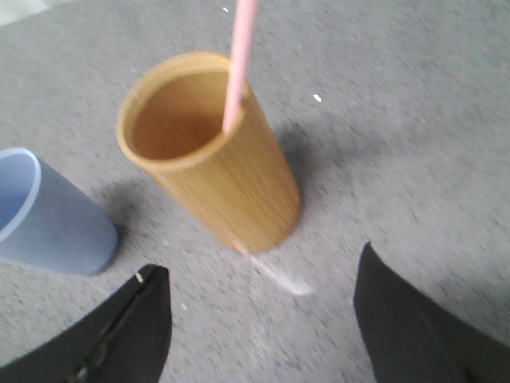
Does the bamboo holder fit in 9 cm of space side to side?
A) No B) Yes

B)

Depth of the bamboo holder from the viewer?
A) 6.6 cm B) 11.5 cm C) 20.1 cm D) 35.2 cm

C)

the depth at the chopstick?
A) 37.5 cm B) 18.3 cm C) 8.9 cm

B)

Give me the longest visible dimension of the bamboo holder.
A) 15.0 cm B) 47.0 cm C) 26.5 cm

A)

